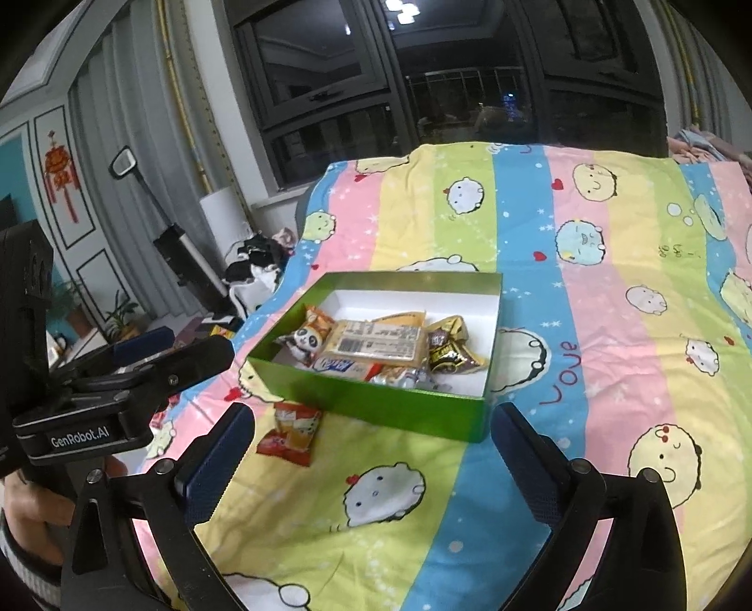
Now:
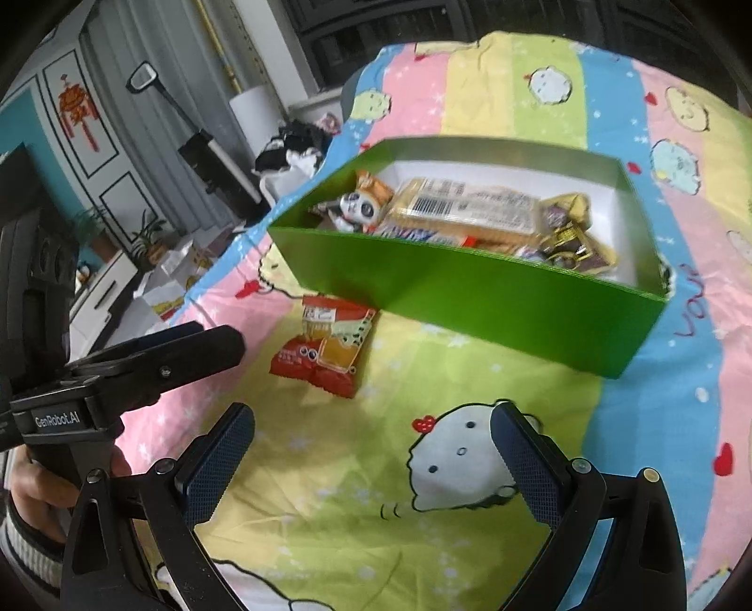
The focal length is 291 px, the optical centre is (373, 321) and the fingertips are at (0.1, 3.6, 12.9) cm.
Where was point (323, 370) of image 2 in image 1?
[290, 450]
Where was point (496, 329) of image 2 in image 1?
[393, 421]
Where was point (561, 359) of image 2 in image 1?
[439, 435]
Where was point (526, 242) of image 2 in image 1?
[410, 364]
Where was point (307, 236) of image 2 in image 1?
[272, 366]
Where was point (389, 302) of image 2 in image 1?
[329, 406]
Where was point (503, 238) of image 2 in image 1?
[396, 363]
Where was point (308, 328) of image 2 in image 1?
[278, 424]
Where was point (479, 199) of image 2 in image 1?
[381, 337]
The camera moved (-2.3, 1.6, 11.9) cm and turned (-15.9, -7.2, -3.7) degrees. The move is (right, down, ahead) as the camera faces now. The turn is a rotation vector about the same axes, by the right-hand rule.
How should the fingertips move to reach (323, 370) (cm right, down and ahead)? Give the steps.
Same point in image 1: (290, 450)
Lens distortion: too large to triangulate
Estimated depth ≈ 18.2 cm
Right of the camera = (x − centre x) × depth / focal length = (323 − 373) × 18.2 / 291 = -3.1 cm
Down from the camera = (y − centre y) × depth / focal length = (370 − 321) × 18.2 / 291 = 3.1 cm
Offset = (right, down, depth) − fingertips = (-3.1, 3.1, 18.2) − (0.1, 3.6, 12.9) = (-3.2, -0.5, 5.3) cm
Between the fingers? no
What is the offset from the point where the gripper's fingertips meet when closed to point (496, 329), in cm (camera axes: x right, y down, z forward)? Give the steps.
Same point in image 1: (393, 421)
Lens distortion: too large to triangulate
Estimated depth ≈ 16.1 cm
Right of the camera ≈ 7.2 cm
Down from the camera ≈ 0.4 cm
Offset = (right, down, depth) − fingertips = (7.2, 0.4, 16.1) − (0.1, 3.6, 12.9) = (7.1, -3.2, 3.2) cm
Between the fingers? no
